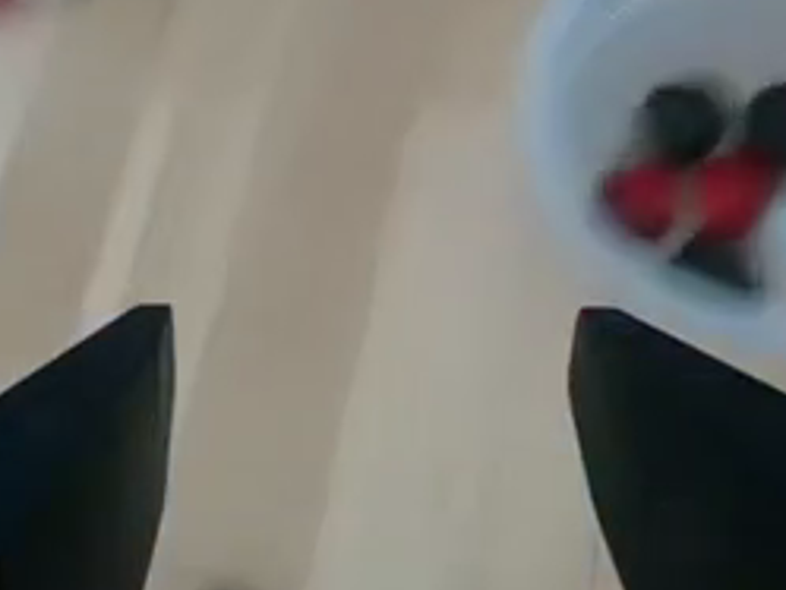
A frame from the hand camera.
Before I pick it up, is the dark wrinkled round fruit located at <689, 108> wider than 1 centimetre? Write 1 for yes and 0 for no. 1
